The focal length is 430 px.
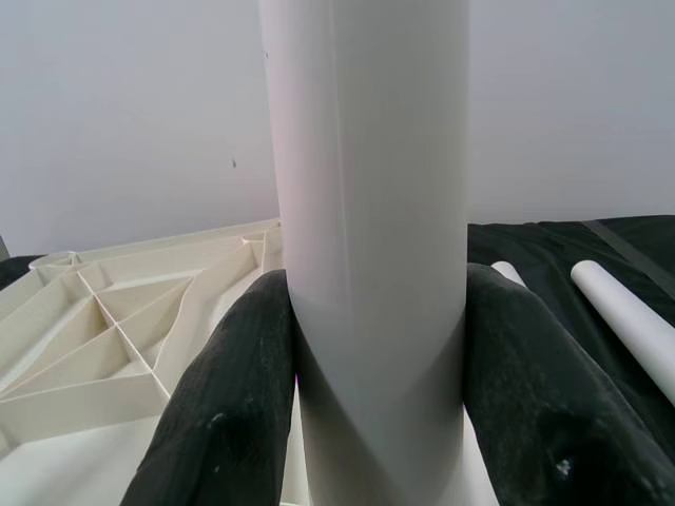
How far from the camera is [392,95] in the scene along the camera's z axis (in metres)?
0.062

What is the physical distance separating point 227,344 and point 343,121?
0.124 feet

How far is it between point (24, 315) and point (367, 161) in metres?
0.494

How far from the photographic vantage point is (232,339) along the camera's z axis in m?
0.065

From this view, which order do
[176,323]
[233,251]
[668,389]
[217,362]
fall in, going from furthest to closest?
[233,251]
[176,323]
[668,389]
[217,362]

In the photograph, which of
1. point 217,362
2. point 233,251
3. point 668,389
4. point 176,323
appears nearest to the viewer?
point 217,362

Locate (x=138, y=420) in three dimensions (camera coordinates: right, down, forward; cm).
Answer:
(-13.6, 11.9, 29.0)

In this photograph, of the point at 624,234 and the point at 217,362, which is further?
the point at 624,234

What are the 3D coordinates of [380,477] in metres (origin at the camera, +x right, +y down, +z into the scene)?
(0.008, 0.042, 0.076)

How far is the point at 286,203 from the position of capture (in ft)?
0.242

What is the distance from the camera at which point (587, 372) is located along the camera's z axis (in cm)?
5.7

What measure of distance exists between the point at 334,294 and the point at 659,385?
27.1 centimetres

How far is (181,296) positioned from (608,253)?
1.508ft

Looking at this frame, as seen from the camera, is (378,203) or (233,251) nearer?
(378,203)

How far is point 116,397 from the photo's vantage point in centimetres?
29.0

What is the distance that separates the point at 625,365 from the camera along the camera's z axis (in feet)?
0.929

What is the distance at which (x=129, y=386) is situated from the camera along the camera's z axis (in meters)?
0.292

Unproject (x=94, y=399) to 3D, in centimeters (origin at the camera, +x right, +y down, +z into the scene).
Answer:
(-16.5, 10.4, 28.8)

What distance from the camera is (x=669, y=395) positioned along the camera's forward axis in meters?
0.240

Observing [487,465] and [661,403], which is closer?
[487,465]

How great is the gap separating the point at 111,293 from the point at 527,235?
0.489m

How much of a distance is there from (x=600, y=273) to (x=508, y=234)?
0.558 feet

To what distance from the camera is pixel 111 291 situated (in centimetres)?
45.3
